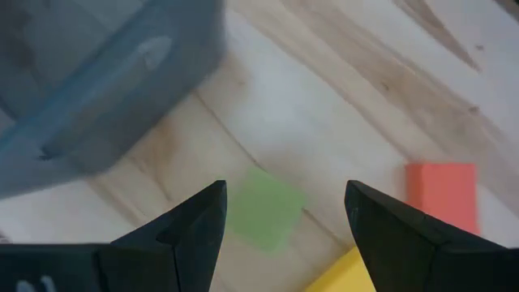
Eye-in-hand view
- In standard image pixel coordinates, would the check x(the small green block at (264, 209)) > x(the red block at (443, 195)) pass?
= no
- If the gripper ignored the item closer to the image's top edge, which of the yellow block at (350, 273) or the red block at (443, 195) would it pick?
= the yellow block
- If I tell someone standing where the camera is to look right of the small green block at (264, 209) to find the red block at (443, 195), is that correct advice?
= yes
